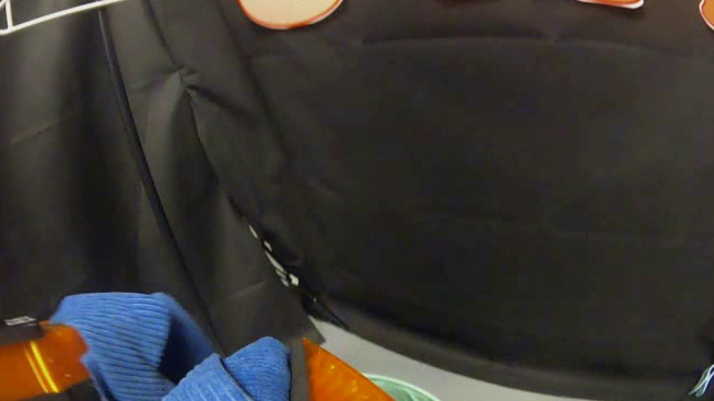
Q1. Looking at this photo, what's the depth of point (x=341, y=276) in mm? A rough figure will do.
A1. About 1174 millimeters from the camera.

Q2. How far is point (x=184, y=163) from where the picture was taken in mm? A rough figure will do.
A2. 929 millimeters, roughly.

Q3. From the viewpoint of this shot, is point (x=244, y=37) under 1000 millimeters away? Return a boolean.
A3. True

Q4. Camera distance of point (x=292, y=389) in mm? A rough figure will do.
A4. The camera is 99 millimeters from point (x=292, y=389).

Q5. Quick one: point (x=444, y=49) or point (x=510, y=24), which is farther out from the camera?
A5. It would be point (x=444, y=49).

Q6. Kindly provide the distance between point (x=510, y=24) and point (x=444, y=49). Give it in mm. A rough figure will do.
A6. approx 135 millimeters

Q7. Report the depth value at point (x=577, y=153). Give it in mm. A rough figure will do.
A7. 543 millimeters or so.

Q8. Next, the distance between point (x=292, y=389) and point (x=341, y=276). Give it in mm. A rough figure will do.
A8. 1098 millimeters or so.

